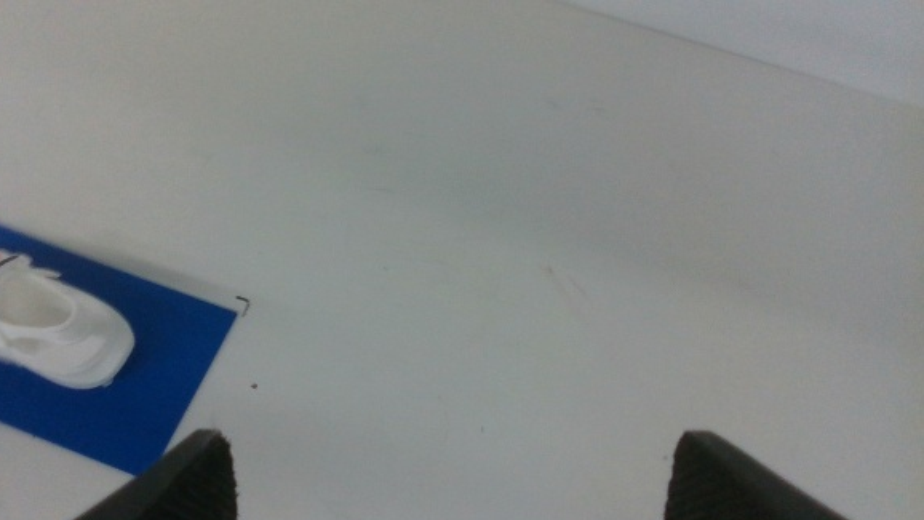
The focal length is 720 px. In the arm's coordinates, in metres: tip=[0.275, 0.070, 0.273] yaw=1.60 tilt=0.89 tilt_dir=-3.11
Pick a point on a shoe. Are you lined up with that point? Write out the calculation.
Shoe: pixel (13, 312)
Where the gripper would land if lowered vertically: below the picture
Error right in the picture ≈ -0.209 m
Error up in the picture ≈ 0.142 m
Picture right, in the arm's axes = (cos(yaw), sin(yaw)) = (cos(1.60), sin(1.60)) = (-0.029, 1.000)
Picture up, in the arm's axes = (-sin(yaw), cos(yaw)) = (-1.000, -0.029)
Move = error right · picture right + error up · picture up = -0.209 · (-0.029, 1.000) + 0.142 · (-1.000, -0.029) = (-0.136, -0.213) m
Target = tip + move = (0.275, 0.070) + (-0.136, -0.213) = (0.139, -0.143) m
Length of the move = √((-0.136)² + (-0.213)²) = 0.253 m
Lined up (within 0.02 m)? 0.253 ≥ 0.02, so no
